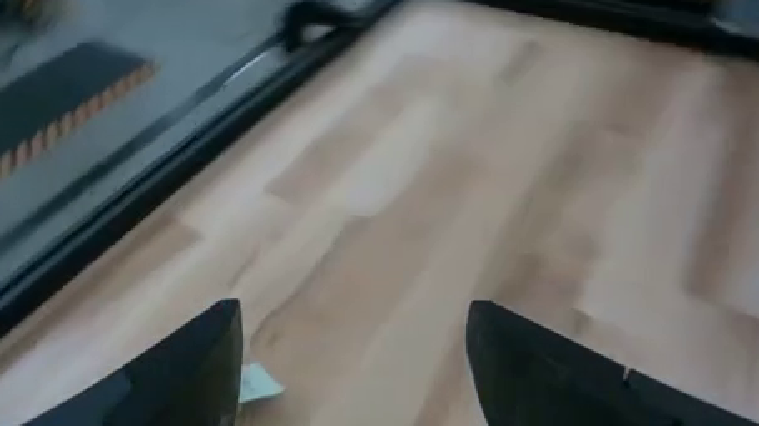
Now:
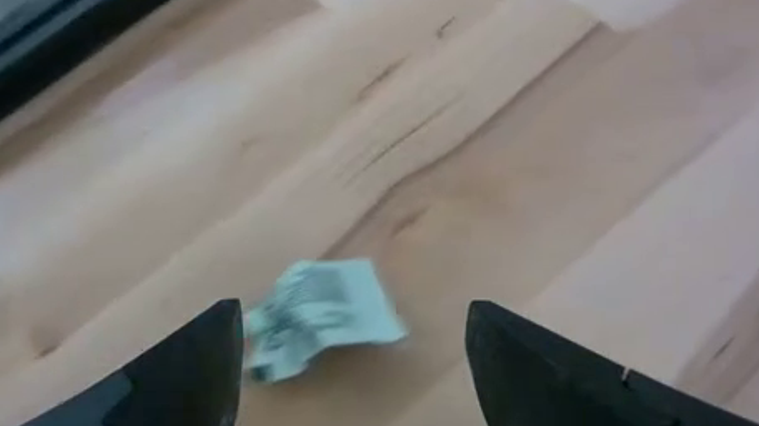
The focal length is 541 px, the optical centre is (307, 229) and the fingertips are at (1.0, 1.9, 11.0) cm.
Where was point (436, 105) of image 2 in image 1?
[272, 279]
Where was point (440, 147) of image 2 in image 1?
[283, 297]
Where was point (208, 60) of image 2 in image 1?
[139, 277]
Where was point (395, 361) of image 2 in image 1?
[273, 417]
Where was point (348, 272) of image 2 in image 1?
[246, 369]
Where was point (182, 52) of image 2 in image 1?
[121, 275]
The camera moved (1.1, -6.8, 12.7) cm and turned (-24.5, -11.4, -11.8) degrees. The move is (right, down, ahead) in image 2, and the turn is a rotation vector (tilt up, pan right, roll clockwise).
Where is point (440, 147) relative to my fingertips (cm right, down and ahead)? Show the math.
Same point in image 1: (283, 297)
Lens distortion: small
Without the rotation = (283, 297) rotated by (24.5, 11.4, 11.8) degrees = (404, 65)
Disparity in y = 65 − 147 = -82 px
Pixels from centre = 65 − 229 = -164 px
Depth = (focal length × move down − pixels from centre × move ahead) ÷ disparity = (541 × (-6.8) − (-164) × 12.7) ÷ (-82) = (-3678.8 − (-2082.8)) ÷ (-82) = -1596 ÷ (-82) = 19.5 cm
Right of the camera = (x − centre x) × depth ÷ focal length = (440 − 307) × 19.5 ÷ 541 = 4.8 cm
Down from the camera = (y − centre y) × depth ÷ focal length = (147 − 229) × 19.5 ÷ 541 = -3.0 cm
Offset = (right, down, depth) − fingertips = (4.8, -3.0, 19.5) − (1.0, 1.9, 11.0) = (3.8, -4.9, 8.5) cm
If I closed now, would that point be between the fingertips? no
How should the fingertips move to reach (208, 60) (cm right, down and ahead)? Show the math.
Same point in image 1: (139, 277)
Lens distortion: small
Without the rotation = (139, 277) rotated by (24.5, 11.4, 11.8) degrees = (263, 16)
Disparity in x = 263 − 208 = 55 px
Pixels from centre = 263 − 307 = -44 px
Depth = (focal length × move right − pixels from centre × move ahead) ÷ disparity = (541 × 1.1 − (-44) × 12.7) ÷ 55 = (595.1 − (-558.8)) ÷ 55 = 1153.9 ÷ 55 = 21.0 cm
Right of the camera = (x − centre x) × depth ÷ focal length = (208 − 307) × 21.0 ÷ 541 = -3.8 cm
Down from the camera = (y − centre y) × depth ÷ focal length = (60 − 229) × 21.0 ÷ 541 = -6.6 cm
Offset = (right, down, depth) − fingertips = (-3.8, -6.6, 21.0) − (1.0, 1.9, 11.0) = (-4.8, -8.5, 10.0) cm
If I closed now, would that point be between the fingertips? no
